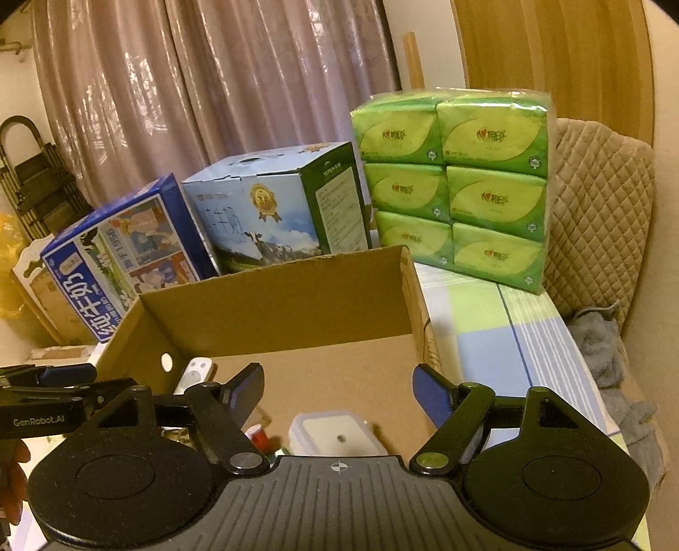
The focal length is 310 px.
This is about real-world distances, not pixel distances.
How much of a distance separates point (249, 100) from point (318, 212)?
3.675 ft

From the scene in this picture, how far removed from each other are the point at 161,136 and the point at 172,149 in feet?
0.316

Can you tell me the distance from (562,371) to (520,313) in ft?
0.335

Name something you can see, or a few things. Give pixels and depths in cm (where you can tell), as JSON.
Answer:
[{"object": "white square night light", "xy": [338, 435]}, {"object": "smooth checked cloth", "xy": [487, 321], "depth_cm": 36.8}, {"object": "cardboard box", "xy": [276, 305], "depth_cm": 35.3}]

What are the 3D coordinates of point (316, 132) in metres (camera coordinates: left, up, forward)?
(0.094, 0.680, 1.220)

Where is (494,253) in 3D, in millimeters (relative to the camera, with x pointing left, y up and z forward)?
(-206, 53, 383)

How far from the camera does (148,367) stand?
342 millimetres

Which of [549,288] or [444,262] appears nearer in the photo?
[444,262]

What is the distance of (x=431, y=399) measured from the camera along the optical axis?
10.8 cm

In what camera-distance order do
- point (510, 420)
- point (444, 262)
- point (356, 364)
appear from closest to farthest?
point (510, 420), point (356, 364), point (444, 262)

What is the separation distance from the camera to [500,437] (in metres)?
0.224

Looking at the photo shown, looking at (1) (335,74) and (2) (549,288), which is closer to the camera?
(2) (549,288)

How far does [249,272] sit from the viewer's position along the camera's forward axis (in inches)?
12.78

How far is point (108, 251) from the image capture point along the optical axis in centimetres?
40.7

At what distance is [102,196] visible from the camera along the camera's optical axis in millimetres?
1395

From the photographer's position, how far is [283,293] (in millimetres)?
342

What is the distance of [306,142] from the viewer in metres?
1.227

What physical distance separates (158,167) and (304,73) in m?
0.836
